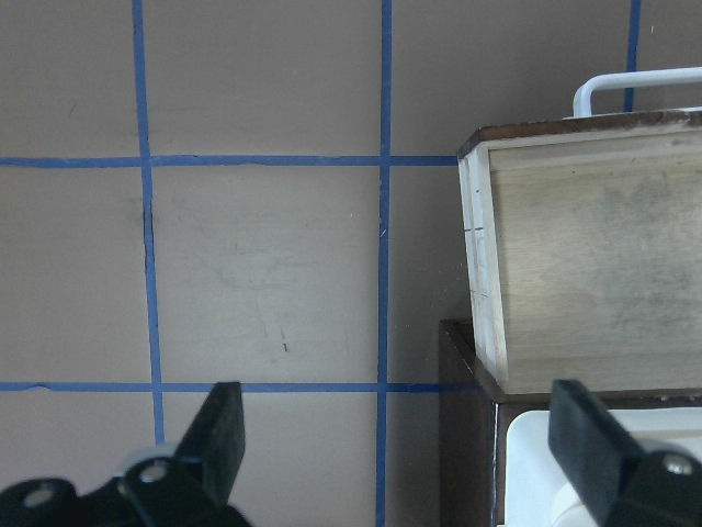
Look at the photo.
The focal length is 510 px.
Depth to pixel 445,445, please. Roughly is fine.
Roughly 51 cm.
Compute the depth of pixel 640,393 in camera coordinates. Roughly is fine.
About 33 cm.
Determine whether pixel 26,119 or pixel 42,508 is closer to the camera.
It looks like pixel 42,508 is nearer.
